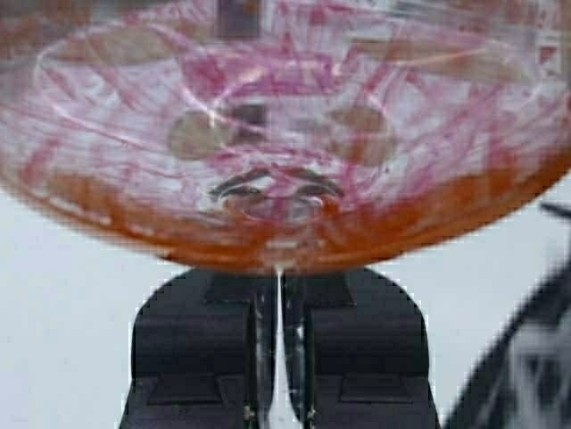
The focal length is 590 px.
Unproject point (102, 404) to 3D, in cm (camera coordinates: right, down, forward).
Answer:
(-16.7, 15.6, 53.4)

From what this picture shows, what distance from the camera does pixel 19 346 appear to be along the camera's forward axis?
586 millimetres

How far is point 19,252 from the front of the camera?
0.703 metres

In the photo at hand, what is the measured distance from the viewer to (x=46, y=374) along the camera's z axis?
55.9 centimetres

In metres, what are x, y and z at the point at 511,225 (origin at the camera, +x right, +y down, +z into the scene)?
(0.293, -0.008, 0.774)

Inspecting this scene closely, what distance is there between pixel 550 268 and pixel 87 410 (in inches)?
20.97

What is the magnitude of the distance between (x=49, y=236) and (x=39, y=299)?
115 mm

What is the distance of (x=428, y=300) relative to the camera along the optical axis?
656mm

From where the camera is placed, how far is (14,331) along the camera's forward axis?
603mm

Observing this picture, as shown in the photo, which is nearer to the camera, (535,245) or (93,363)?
(93,363)

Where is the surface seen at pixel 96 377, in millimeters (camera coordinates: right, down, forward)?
(-179, 137, 558)

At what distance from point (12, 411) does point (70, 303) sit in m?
0.138

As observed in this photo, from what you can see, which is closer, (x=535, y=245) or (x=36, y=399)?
(x=36, y=399)

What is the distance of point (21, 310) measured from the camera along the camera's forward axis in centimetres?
62.6

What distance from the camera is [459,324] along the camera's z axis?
2.060 ft

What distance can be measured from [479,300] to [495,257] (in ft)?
0.285

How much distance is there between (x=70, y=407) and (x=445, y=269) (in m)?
0.434

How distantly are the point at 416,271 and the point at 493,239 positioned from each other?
0.129 meters

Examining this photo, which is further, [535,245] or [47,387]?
[535,245]

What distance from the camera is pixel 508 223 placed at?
2.551 feet

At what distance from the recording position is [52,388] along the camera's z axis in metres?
0.547
